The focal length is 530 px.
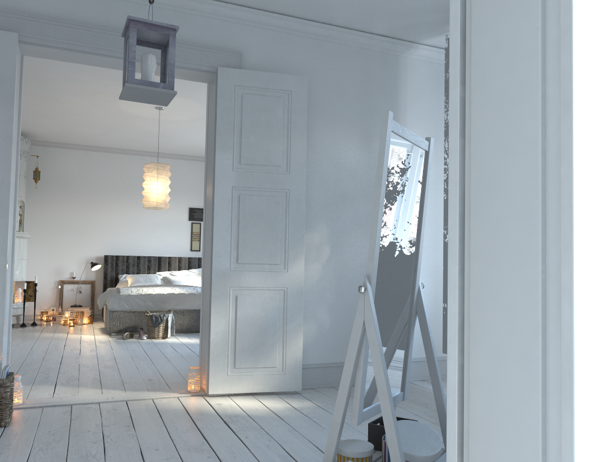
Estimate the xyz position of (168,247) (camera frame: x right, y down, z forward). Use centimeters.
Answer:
(-241, 12, 918)

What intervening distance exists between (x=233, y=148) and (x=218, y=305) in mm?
1127

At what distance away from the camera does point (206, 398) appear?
3694 mm

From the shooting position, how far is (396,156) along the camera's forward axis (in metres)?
2.02

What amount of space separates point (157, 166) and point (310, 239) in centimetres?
295

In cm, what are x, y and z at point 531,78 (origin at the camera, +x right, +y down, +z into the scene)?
(46, -33, 110)

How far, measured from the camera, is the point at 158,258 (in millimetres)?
8962

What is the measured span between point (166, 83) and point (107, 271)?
682cm

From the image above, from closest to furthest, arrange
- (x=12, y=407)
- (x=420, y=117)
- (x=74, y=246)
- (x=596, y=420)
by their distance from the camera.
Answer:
(x=596, y=420) < (x=12, y=407) < (x=420, y=117) < (x=74, y=246)

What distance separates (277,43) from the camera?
409cm

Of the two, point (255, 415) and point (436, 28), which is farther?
point (436, 28)

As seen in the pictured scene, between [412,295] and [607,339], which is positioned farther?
[412,295]

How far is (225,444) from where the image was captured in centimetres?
275

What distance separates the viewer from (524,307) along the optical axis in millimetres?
1094

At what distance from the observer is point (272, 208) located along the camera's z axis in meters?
3.88

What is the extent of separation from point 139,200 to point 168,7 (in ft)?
18.6

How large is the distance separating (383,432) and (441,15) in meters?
3.12

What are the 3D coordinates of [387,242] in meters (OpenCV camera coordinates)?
(0.30, 0.01, 2.02)

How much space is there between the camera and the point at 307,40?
4.19m

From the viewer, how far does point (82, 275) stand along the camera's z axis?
865 cm

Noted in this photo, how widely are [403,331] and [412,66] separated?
3.02 meters

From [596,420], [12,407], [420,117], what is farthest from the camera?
[420,117]

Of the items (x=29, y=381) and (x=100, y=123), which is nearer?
(x=29, y=381)
